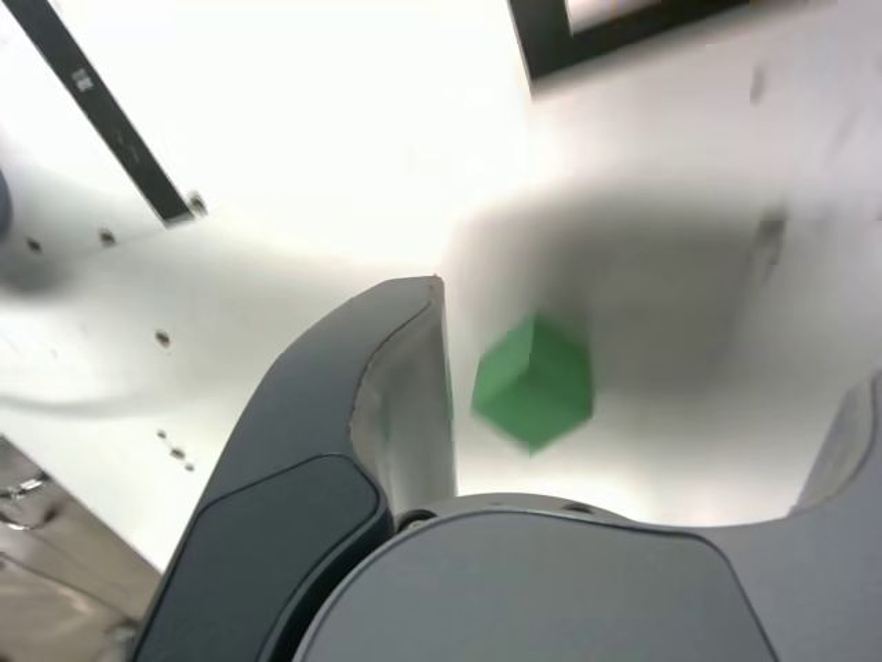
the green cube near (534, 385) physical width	6 cm
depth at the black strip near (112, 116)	24 cm
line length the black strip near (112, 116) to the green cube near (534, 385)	22 cm
